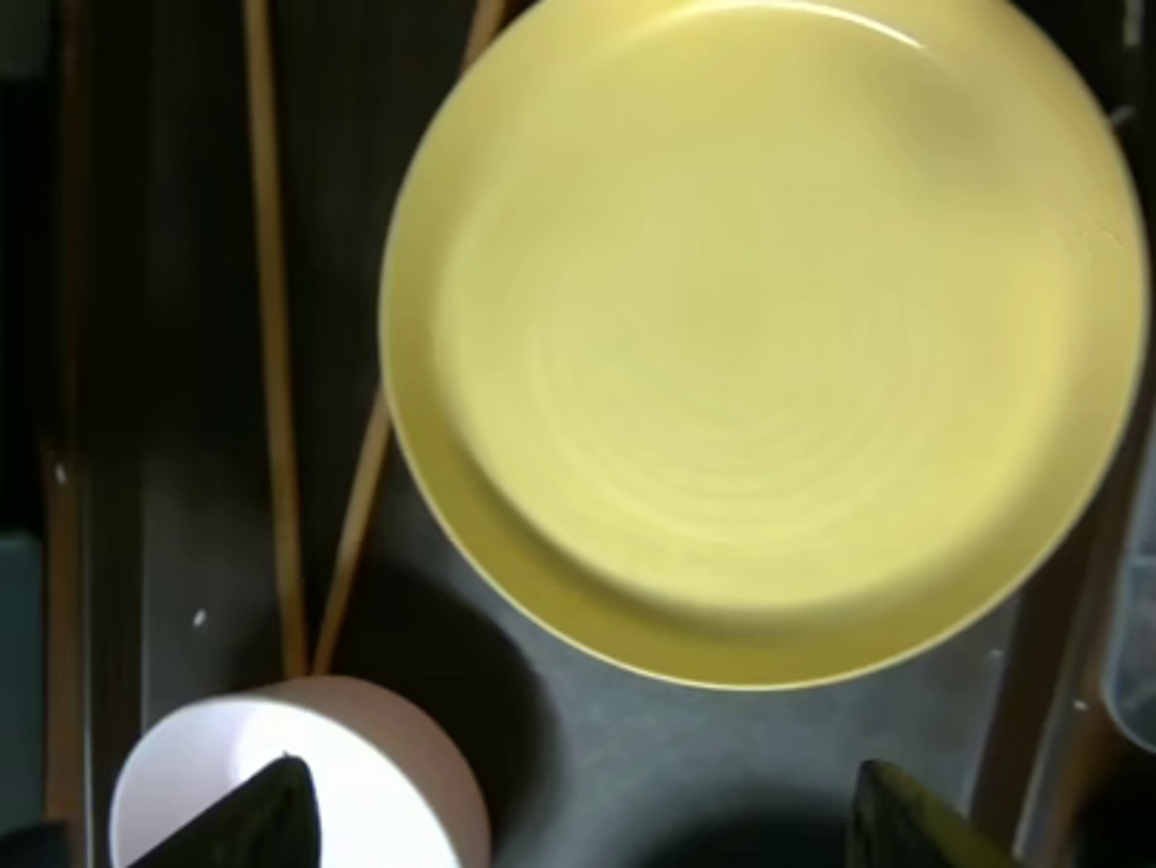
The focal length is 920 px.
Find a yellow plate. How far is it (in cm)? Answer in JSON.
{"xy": [765, 283], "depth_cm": 24.1}
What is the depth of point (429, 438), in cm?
26.5
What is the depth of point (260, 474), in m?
0.294
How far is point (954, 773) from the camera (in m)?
0.251
